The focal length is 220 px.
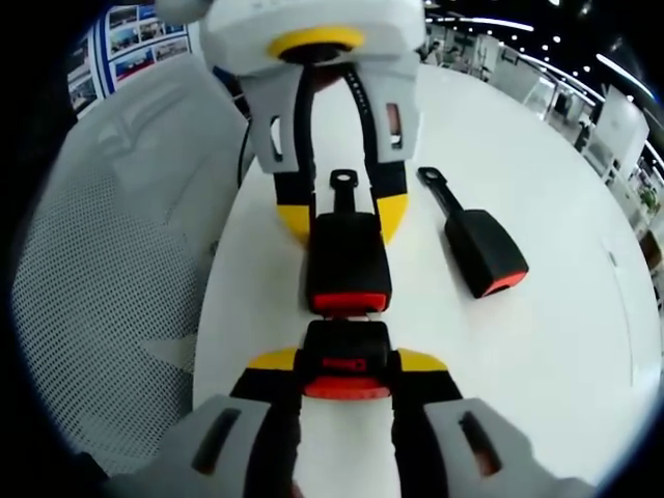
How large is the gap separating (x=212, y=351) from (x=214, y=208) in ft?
0.508

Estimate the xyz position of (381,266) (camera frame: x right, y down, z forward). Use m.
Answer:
(0.026, 0.007, 0.133)

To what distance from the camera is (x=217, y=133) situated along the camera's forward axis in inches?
8.21

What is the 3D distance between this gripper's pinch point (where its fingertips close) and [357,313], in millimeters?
27

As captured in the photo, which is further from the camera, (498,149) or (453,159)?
(498,149)

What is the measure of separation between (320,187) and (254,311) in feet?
0.438

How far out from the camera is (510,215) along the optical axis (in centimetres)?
19.1

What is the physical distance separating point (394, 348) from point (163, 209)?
0.712 feet

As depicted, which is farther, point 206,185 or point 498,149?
point 498,149

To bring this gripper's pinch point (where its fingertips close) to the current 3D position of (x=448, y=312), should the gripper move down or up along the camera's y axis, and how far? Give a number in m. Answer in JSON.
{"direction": "up", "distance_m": 0.020}

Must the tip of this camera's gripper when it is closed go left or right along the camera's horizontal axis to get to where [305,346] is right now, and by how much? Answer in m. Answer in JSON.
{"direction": "left", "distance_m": 0.023}

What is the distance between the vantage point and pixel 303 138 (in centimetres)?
11.4

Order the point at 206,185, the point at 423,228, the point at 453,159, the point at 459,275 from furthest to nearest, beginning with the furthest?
the point at 453,159, the point at 206,185, the point at 423,228, the point at 459,275

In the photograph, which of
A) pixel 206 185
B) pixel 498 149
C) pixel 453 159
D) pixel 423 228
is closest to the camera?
pixel 423 228

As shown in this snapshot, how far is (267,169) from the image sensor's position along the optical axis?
12.2 centimetres

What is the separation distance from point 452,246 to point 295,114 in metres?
0.149

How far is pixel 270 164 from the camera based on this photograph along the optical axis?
0.120m

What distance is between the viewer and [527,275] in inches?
5.90

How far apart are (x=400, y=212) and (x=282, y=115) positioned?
0.095 m

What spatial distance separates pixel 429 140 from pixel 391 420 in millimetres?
330

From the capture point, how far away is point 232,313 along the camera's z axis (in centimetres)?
14.3

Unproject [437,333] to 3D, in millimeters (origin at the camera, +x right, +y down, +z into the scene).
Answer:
(67, 54, 132)

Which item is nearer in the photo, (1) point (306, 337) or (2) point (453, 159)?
(1) point (306, 337)

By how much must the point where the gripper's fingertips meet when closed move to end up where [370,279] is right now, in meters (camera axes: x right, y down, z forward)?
(0.015, -0.047, 0.001)

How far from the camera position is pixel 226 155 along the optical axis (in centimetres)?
22.9

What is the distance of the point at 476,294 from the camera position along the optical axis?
13.8 cm

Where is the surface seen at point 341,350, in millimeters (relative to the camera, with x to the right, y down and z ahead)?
(2, 51, 110)
